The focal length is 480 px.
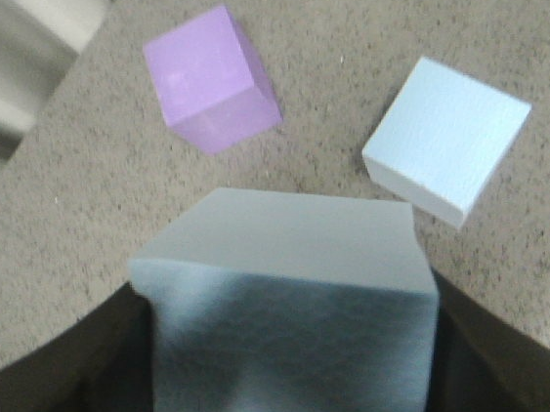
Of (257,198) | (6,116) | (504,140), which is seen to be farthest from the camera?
(6,116)

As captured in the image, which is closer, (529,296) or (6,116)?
(529,296)

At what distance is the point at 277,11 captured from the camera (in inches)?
13.71

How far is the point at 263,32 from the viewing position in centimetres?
34.8

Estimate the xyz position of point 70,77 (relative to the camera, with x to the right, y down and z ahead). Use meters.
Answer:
(-0.166, -0.105, 0.391)

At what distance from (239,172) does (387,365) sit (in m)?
0.252

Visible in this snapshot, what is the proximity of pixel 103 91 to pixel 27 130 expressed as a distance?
0.081 m

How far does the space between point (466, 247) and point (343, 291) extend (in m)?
0.216

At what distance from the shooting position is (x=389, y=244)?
105 millimetres

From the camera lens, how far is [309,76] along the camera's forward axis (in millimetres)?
330

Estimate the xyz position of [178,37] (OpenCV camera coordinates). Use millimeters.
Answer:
(-60, -104, 295)

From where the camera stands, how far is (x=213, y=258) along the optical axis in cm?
9.4

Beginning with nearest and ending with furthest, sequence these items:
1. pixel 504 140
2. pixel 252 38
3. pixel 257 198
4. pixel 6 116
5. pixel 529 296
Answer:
pixel 257 198 < pixel 504 140 < pixel 529 296 < pixel 252 38 < pixel 6 116

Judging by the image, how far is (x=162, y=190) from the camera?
0.346 metres

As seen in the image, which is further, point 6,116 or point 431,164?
point 6,116

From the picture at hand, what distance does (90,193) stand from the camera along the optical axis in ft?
1.191

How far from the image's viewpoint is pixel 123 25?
0.386 m

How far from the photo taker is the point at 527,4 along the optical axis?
29.7 centimetres

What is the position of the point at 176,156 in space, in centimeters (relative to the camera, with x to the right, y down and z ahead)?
(-7.2, -3.6, 34.8)

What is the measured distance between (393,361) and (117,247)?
29.1cm

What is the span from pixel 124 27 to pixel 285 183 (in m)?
0.194

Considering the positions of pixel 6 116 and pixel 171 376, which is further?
pixel 6 116

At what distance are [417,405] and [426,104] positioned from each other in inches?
6.92
